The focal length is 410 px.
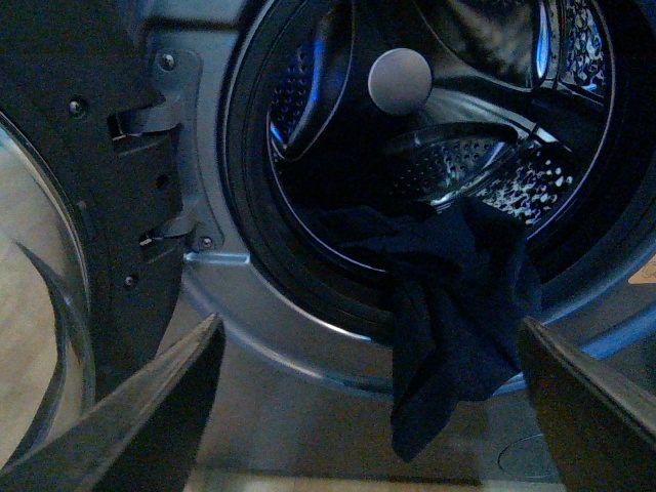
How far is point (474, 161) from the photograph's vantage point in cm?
77.4

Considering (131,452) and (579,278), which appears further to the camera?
(579,278)

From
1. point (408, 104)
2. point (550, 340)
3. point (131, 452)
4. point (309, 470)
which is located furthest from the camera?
point (408, 104)

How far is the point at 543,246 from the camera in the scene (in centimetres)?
43.0

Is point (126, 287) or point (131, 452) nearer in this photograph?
point (131, 452)

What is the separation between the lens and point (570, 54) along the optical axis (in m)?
0.632

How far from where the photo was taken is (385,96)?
69.1 cm

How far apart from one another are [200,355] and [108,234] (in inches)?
8.39

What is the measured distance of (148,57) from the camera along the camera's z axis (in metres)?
0.273

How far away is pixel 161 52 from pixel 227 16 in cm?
5.2

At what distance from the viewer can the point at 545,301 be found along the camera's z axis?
40.3 cm

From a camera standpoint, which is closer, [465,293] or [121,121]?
[121,121]

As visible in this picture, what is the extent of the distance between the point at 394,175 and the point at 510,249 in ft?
1.322

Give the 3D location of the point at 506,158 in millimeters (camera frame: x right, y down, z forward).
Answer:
(337, -176, 765)

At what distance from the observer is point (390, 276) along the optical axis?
459 mm

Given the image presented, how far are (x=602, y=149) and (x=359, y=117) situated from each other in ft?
1.373

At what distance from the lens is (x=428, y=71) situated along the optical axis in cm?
67.2

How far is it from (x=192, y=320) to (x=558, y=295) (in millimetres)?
360

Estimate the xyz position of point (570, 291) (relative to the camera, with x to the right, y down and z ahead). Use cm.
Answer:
(23.6, 3.9, 39.6)

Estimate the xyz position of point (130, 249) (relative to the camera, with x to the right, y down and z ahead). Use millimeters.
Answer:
(-135, -2, 279)

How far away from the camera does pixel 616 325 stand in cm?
40.6

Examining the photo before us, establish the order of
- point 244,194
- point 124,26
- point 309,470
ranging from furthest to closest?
point 309,470, point 244,194, point 124,26

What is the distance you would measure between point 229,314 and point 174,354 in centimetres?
32.8
